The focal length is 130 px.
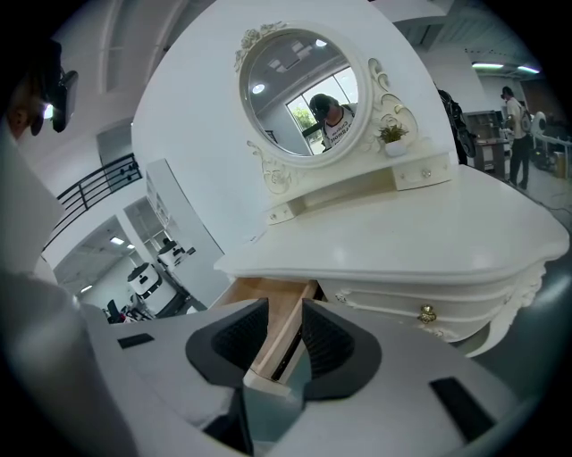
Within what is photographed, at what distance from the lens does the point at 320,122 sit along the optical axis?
0.423 meters

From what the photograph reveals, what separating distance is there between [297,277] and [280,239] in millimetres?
195

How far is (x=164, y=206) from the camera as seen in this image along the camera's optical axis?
47.31 inches

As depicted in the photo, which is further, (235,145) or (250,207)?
(250,207)

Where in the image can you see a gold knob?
(427, 312)

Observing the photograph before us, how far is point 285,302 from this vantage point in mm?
373

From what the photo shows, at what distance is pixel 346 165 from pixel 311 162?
5.30 inches

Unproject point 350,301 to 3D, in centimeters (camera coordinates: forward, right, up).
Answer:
(24.2, 13.2, -14.4)

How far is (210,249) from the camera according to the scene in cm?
146.8

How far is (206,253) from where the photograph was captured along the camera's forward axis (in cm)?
142.1

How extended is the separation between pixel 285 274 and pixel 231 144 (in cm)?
74.9

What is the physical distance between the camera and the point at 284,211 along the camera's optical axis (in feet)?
1.862

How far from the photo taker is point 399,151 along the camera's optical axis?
10.95 inches

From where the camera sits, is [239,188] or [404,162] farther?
[239,188]

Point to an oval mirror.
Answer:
(299, 90)

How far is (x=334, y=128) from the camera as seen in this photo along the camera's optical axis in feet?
1.342

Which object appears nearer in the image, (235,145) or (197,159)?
(235,145)

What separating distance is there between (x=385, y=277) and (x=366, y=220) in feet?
0.543

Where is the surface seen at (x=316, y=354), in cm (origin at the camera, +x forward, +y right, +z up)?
(7.4, 2.2, -8.8)
